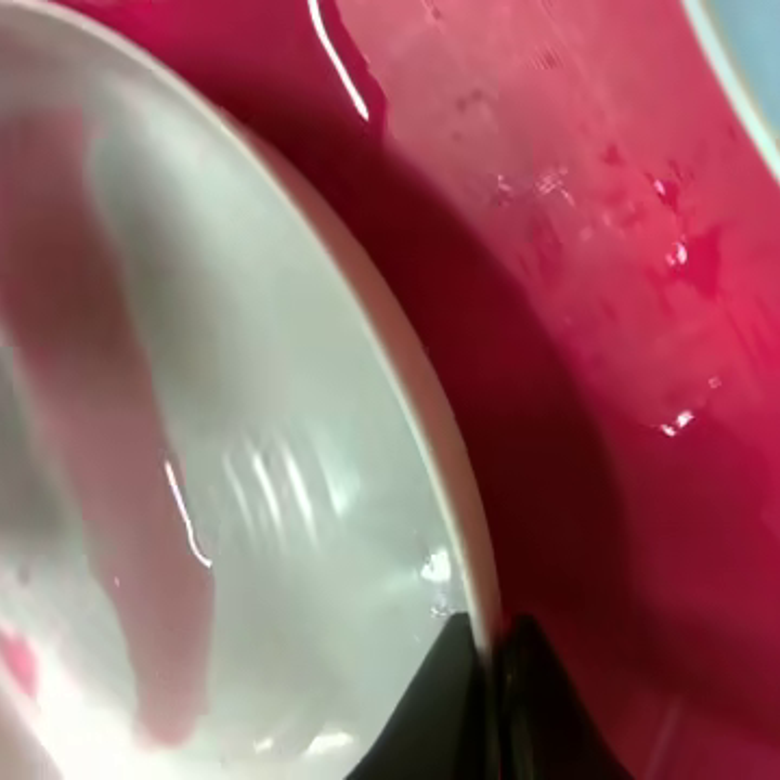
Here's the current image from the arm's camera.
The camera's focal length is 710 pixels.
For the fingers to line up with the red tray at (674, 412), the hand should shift 2.3 centimetres to the right.
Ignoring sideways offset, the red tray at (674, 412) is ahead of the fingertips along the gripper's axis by 0.7 centimetres.
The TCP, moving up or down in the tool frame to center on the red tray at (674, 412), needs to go 3.2 centimetres up.
